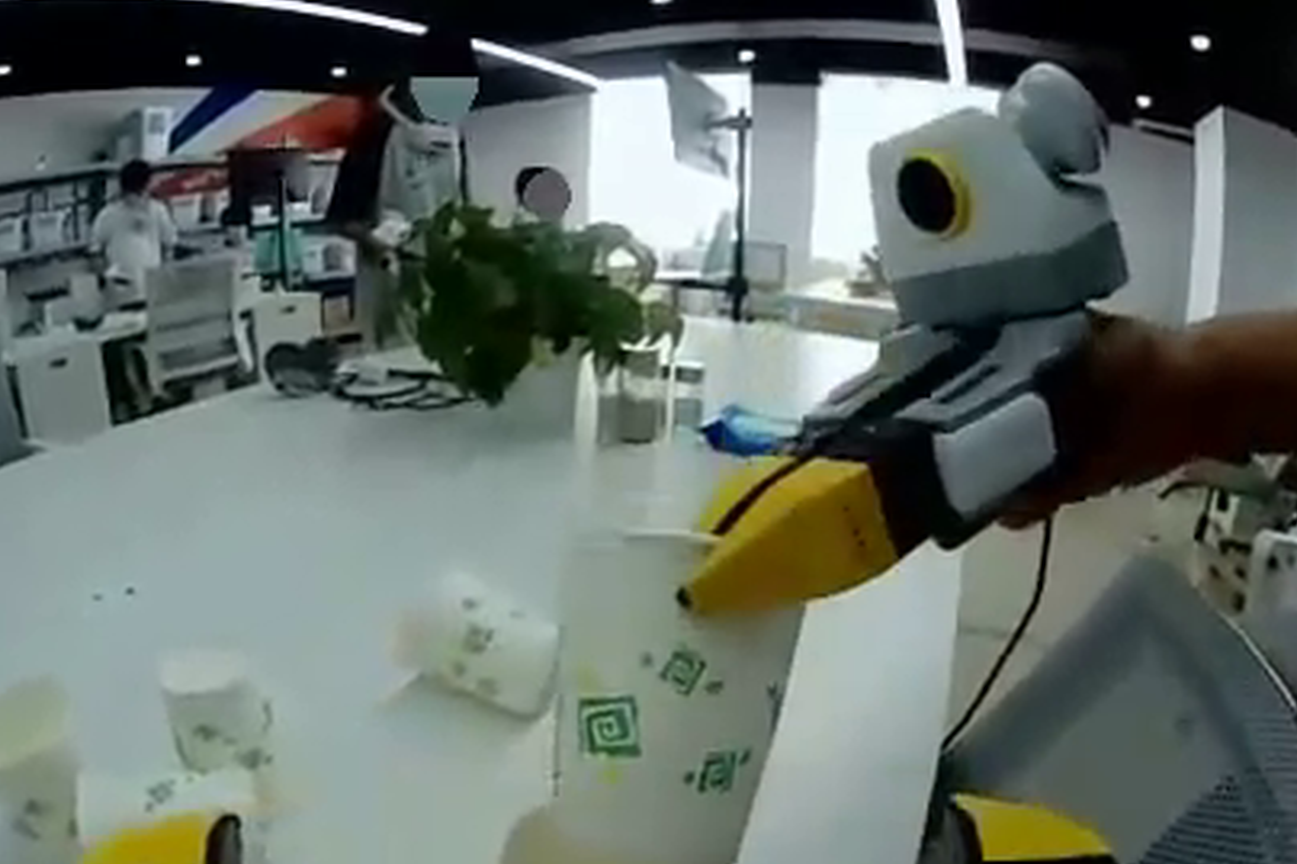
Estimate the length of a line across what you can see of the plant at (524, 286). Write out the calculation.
Actual size ≈ 31.1 cm
Edge pixels: (418, 340), (628, 235)
Apparent size = √((628 − 418)² + (340 − 235)²) = 235 px
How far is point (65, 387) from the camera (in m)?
2.12
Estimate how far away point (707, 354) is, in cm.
149.2
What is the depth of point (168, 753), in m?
0.33
